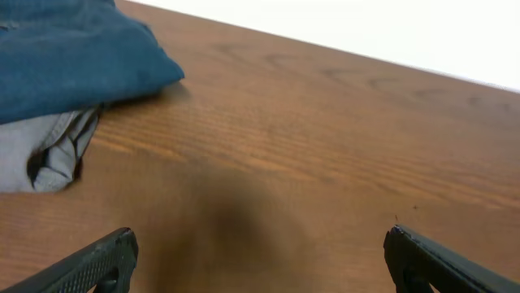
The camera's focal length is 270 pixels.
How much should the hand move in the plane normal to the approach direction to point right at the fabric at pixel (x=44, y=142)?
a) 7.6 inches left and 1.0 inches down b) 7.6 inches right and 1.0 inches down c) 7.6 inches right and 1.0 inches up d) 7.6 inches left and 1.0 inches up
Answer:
a
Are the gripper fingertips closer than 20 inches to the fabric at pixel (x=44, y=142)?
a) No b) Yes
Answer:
b
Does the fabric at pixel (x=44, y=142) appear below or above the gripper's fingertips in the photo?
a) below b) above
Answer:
b
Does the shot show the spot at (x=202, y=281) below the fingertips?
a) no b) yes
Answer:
b
